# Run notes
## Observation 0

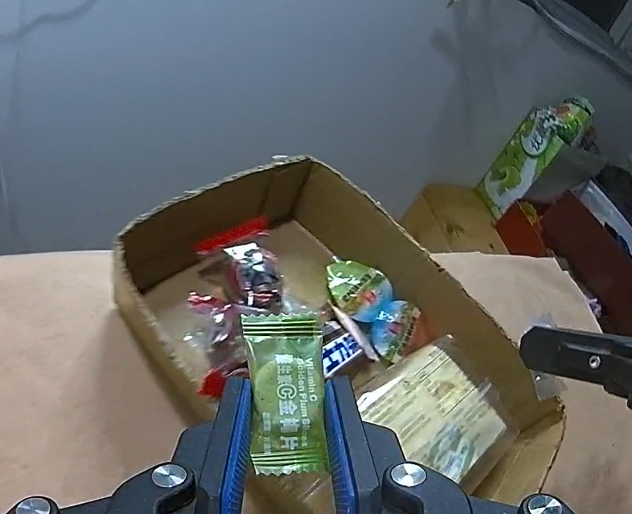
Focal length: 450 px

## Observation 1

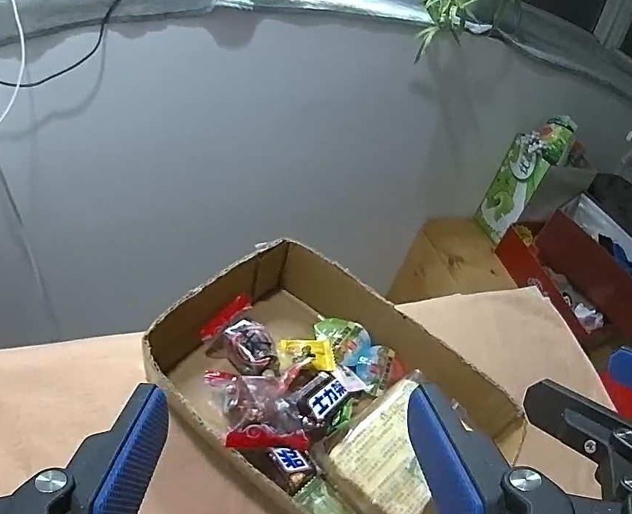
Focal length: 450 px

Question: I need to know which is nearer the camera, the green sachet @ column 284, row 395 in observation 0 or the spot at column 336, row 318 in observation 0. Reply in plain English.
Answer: The closer one is the green sachet @ column 284, row 395 in observation 0.

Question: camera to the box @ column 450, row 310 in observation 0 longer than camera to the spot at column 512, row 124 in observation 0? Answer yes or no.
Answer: No.

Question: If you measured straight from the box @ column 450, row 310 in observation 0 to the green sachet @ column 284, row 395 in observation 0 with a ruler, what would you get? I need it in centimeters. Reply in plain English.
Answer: About 20.6 cm apart.

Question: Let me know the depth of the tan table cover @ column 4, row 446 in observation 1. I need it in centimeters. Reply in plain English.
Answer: About 25.2 cm.

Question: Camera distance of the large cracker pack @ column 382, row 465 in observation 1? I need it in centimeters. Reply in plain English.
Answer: It's about 27.6 cm away.

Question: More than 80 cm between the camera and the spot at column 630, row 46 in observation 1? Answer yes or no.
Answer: Yes.

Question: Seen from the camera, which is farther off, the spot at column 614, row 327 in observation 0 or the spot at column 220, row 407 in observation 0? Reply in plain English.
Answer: It's the spot at column 614, row 327 in observation 0.

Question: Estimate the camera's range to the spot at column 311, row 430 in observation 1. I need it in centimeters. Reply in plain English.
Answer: Its depth is about 28.9 cm.

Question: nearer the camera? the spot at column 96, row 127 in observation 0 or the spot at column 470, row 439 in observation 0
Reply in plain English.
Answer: The spot at column 470, row 439 in observation 0 sits closer.

